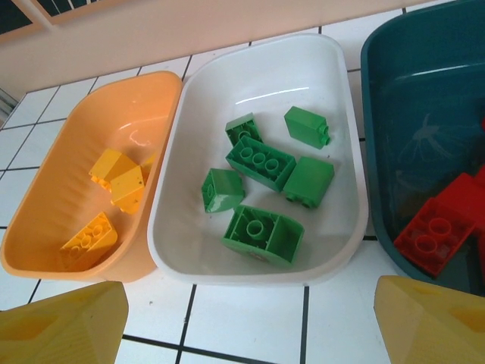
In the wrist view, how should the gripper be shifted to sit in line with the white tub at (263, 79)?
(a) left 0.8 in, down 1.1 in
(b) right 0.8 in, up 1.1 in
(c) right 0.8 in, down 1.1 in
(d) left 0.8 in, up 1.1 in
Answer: b
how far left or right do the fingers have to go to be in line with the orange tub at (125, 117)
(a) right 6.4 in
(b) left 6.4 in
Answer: b
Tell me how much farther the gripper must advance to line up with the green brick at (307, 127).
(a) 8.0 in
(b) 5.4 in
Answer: a
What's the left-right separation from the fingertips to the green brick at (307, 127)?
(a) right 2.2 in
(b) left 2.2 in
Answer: a
